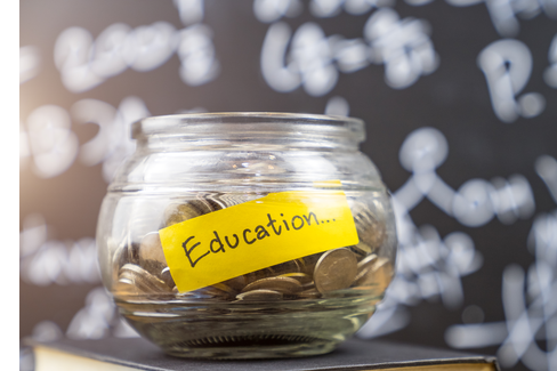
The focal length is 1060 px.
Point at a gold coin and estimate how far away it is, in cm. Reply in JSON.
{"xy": [275, 284], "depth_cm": 43.5}
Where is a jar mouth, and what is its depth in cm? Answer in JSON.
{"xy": [252, 126], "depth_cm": 46.0}
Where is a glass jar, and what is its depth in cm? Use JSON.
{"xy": [248, 234], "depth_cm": 43.3}
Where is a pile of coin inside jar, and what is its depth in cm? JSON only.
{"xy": [265, 282], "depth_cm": 43.4}
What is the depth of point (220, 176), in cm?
44.8
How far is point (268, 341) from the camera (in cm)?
45.8
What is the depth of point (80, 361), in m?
0.51
